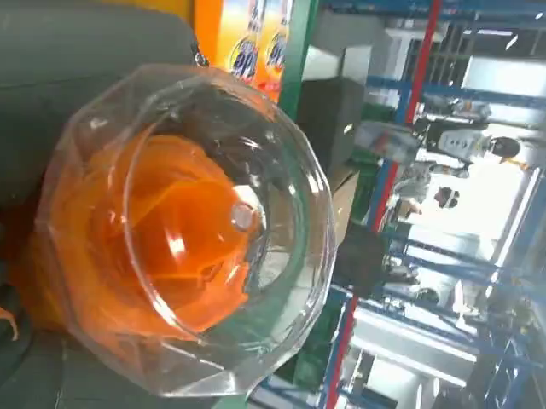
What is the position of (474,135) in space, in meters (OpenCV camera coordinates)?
(1.532, -0.522, 2.796)

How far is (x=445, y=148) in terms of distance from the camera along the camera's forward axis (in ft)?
9.544

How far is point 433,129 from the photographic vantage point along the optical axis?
293.8 cm

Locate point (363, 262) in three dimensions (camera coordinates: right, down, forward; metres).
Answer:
(0.464, 0.296, 1.879)

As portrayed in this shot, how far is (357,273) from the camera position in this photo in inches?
74.37

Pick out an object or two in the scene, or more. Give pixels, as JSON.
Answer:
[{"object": "clear cap", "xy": [186, 225]}]

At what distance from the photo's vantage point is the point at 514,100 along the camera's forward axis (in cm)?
200.8

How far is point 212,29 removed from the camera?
393 mm

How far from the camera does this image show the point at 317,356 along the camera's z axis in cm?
254.9

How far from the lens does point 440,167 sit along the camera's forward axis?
3.050 meters

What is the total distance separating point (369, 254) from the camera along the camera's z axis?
186.9cm
